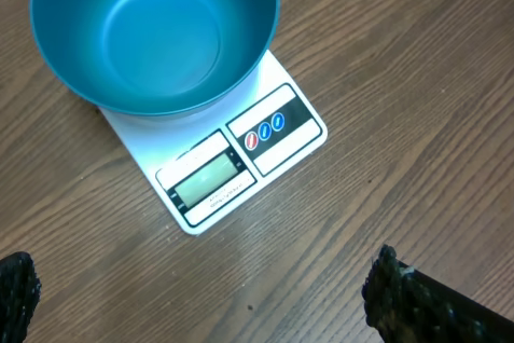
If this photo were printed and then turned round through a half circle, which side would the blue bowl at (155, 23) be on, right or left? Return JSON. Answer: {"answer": "right"}
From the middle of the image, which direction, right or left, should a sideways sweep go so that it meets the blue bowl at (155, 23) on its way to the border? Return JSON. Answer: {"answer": "left"}
